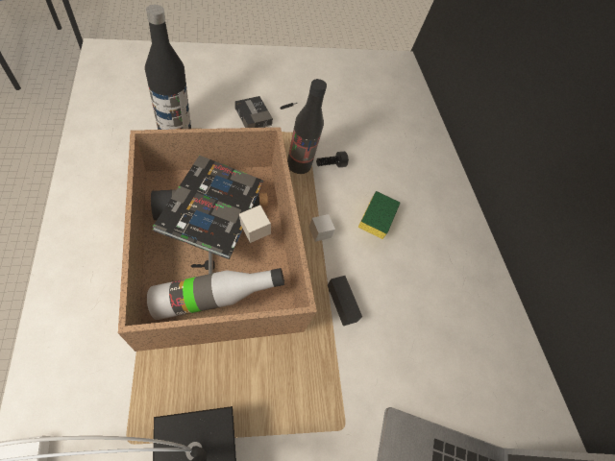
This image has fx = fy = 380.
depth of the book @ 209,206	28 in
viewer distance to the box @ 254,112	37 in
the point at 582,315 distance from the point at 226,415	25 in
farther item, the cube @ 255,224 vs the bolt @ 335,159	The bolt
camera-to-point at 324,56 distance	45 in
the point at 446,370 depth value	29 in
